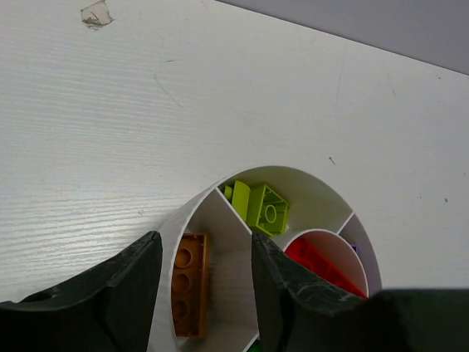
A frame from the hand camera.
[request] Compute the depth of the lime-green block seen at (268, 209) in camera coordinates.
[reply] about 9.3 inches
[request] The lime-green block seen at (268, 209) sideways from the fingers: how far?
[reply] 1.7 inches to the right
